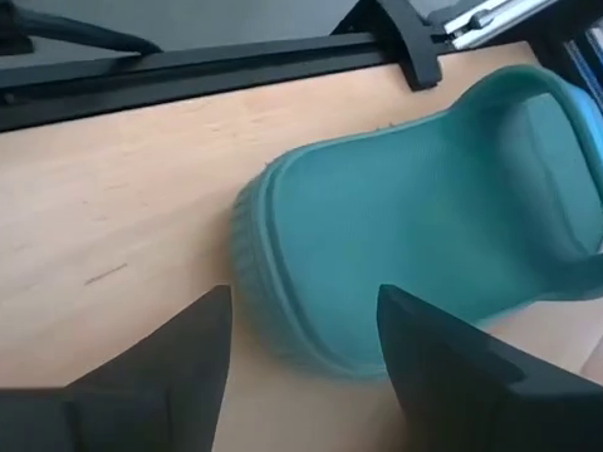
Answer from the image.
Query: Give an estimate of the distance between the surface at (295, 126) and the surface at (501, 229).
Result: 9.6 cm.
Query: Find a dark green slide and give the pixel.
Result: (440, 251)
